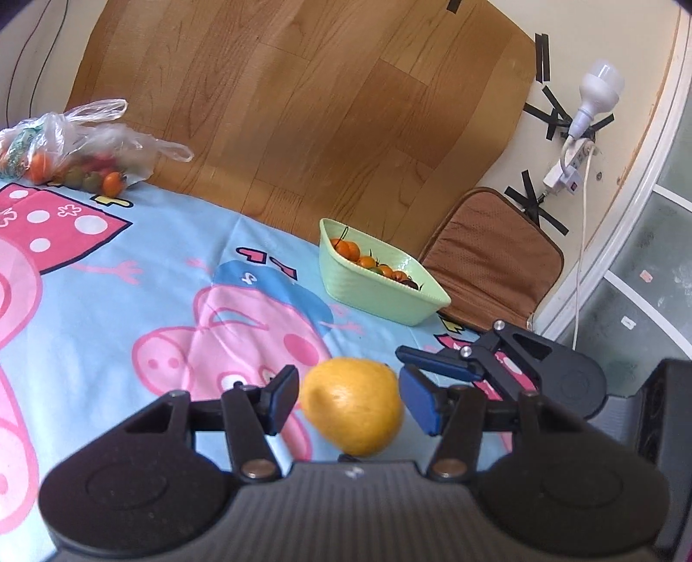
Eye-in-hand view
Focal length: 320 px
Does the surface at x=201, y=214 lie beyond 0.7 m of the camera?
No

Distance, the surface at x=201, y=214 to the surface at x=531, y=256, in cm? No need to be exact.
About 65 cm

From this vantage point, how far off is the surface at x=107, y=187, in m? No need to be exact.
About 0.30 m

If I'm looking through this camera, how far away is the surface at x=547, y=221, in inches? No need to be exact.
About 24 in

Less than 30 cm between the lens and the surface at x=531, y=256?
No

